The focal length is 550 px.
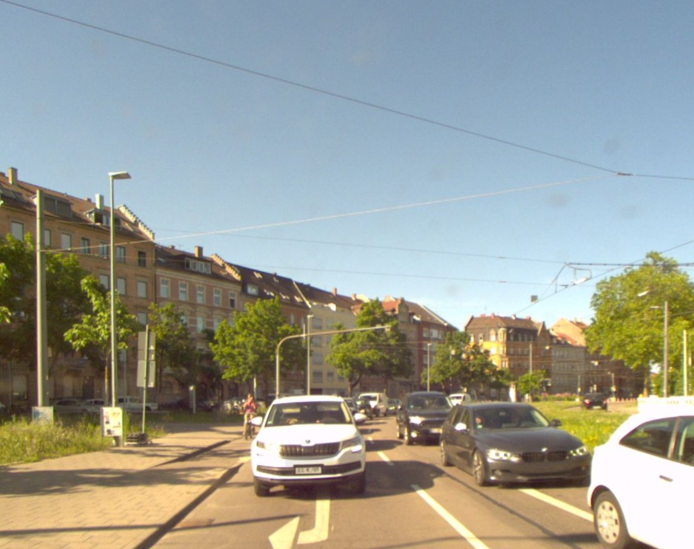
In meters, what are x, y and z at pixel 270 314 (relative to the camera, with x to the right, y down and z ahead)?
(-7.79, 4.19, 55.95)

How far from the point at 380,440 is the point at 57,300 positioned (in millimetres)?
24102

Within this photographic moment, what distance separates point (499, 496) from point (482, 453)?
2.42 feet

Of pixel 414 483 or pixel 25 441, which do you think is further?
pixel 25 441

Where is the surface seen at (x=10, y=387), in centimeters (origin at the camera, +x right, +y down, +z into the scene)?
(-2982, 982, 4700)

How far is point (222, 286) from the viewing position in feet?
229

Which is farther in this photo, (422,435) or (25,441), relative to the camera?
(422,435)

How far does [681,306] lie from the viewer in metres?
63.0

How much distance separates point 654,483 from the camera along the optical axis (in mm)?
4292

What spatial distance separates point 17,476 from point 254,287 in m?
64.6

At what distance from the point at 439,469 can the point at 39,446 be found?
33.7 feet

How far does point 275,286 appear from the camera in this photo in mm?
81029

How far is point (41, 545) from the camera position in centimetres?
561

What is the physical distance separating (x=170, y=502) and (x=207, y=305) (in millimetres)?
60657

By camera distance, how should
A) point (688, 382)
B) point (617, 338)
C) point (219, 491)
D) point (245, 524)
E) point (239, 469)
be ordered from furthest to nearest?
point (617, 338) > point (688, 382) > point (239, 469) > point (219, 491) > point (245, 524)

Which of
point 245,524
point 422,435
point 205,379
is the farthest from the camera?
point 205,379

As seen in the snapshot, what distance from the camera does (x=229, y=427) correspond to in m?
28.2

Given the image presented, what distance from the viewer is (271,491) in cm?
780

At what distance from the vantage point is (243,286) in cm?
7287

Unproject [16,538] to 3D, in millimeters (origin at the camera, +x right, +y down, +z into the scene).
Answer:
(-3883, 3027, 5813)

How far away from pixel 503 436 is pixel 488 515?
2.35 metres

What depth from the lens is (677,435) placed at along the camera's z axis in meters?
4.42

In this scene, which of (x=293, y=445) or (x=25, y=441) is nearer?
(x=293, y=445)
